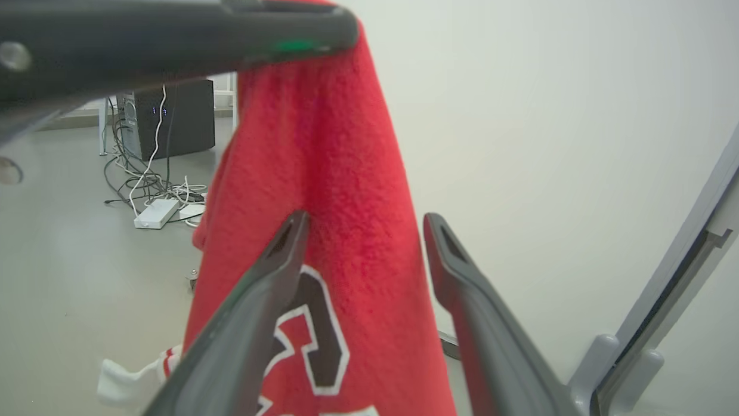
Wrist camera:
Relative to the camera, is the point at (669, 220) farther off than the point at (56, 244)? True or false?
False
Relative to the camera, is the point at (479, 172) farther off than the point at (186, 167)? True or false?
False
Relative to the camera, is the point at (670, 14) farther off than the point at (83, 173)? True or false?
False
How much distance separates the camera from the point at (639, 78), in mm? Digits only.
431
Distance, the point at (83, 173) to the point at (669, 220), in mm? Digits only.
2183
Could you work out the distance between the point at (670, 14) and the point at (56, 244), in mm? Digits only.
1612
